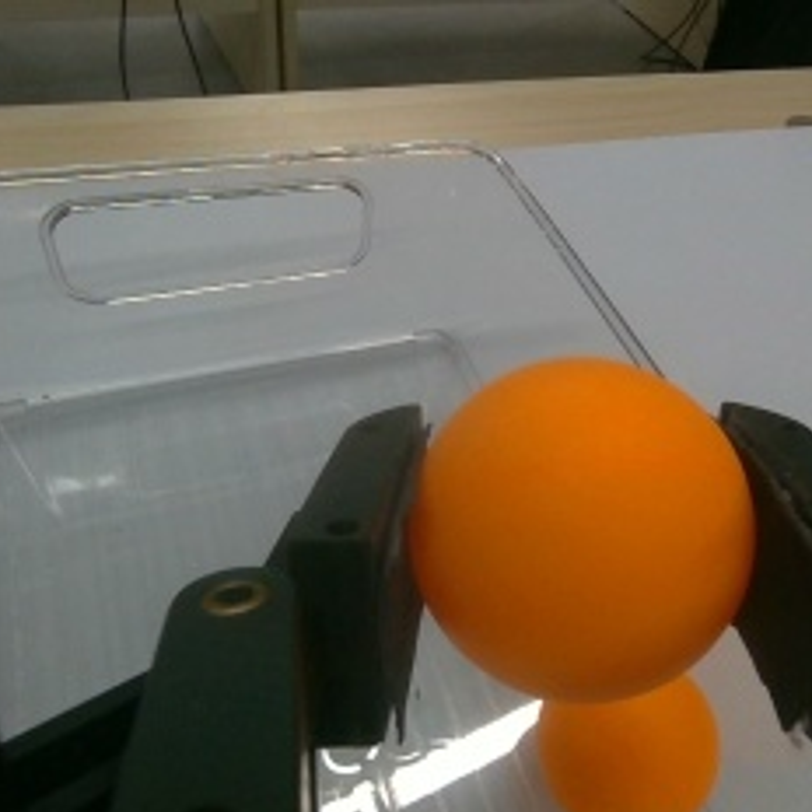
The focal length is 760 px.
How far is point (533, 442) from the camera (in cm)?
7.1
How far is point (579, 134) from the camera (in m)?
0.436
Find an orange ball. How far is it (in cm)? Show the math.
Position in the image: (628, 750)
Edges: (546, 779), (719, 748)
Apparent span = √((719 - 546)² + (779 - 748)²) = 176 px
True span ≈ 3.8 cm
Depth = focal length × true span / apparent span = 760 × 3.8 / 176 = 16.4 cm
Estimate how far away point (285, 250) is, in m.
0.293
